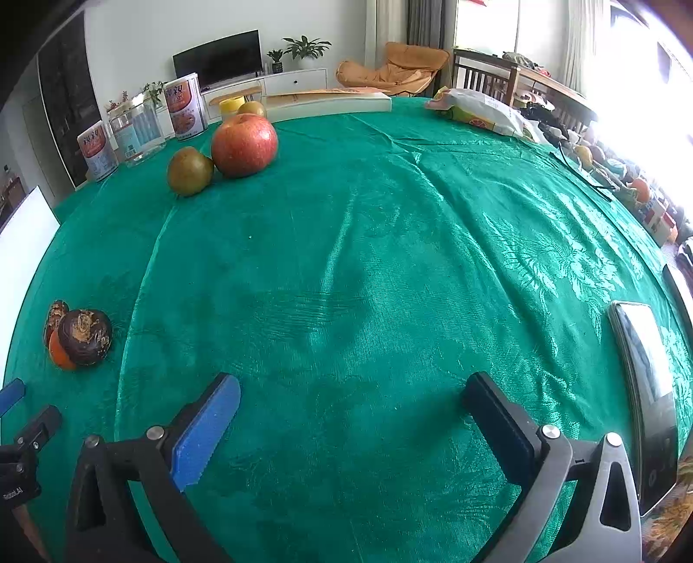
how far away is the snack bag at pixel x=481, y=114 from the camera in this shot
~0.306 metres
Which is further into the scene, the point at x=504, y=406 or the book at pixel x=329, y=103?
The book at pixel x=329, y=103
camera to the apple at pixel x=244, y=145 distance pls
~0.194 metres
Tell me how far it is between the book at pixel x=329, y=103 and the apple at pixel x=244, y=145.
~0.227 metres
